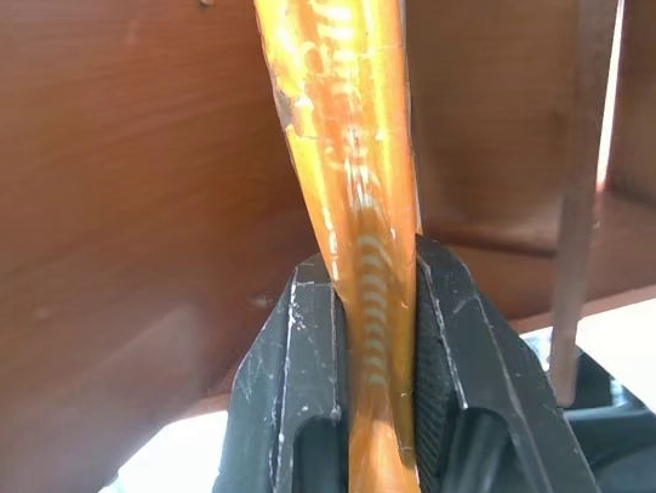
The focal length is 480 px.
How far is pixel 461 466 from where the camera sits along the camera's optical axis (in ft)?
0.206

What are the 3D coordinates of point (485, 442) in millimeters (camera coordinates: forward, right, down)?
(60, 20, 24)

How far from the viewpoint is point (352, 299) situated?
7.0 centimetres

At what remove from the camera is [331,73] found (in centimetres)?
6.1

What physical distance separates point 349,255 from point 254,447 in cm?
2.8

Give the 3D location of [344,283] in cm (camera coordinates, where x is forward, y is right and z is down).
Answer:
(6.9, 0.2, 0.5)

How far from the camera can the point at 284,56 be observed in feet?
0.205

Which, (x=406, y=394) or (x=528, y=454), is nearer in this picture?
(x=528, y=454)

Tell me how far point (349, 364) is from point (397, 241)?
0.021 m

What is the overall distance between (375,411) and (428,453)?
13 mm

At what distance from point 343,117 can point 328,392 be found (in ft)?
0.116

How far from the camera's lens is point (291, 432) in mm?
57

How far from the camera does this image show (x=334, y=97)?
6.1 centimetres

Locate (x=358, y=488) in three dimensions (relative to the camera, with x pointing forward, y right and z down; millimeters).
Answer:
(85, 5, 43)

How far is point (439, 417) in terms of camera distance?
0.064 metres

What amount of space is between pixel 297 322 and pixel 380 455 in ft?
0.108

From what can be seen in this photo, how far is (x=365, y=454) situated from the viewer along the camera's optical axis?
0.282 ft

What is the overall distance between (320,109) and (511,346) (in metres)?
0.041

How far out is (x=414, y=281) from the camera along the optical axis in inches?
2.80
